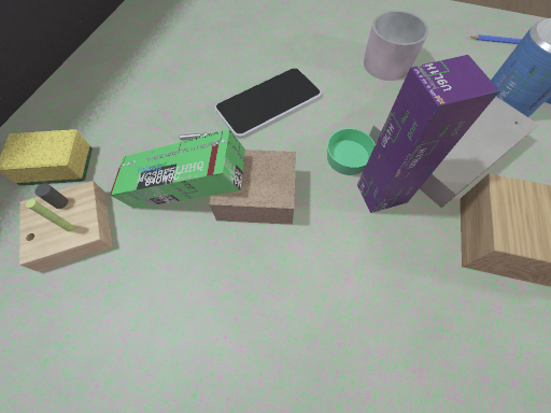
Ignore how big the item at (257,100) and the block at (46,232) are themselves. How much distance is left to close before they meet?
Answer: approximately 19 centimetres
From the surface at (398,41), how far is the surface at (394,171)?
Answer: approximately 32 centimetres
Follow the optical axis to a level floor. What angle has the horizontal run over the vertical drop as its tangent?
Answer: approximately 27 deg
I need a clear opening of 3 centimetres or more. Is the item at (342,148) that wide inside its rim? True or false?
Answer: true
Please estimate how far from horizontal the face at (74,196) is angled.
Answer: approximately 0 deg
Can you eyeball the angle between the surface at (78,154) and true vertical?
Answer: approximately 0 deg
